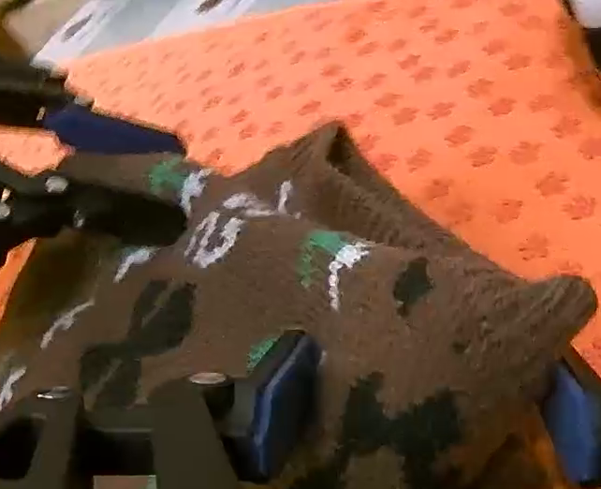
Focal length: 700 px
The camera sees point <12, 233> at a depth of 20.8 centimetres.
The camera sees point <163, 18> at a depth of 54.0 centimetres.
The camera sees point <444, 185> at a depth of 26.6 centimetres.
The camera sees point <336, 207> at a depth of 17.3 centimetres.
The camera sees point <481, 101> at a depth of 28.7 centimetres.
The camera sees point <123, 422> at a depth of 9.2 centimetres.
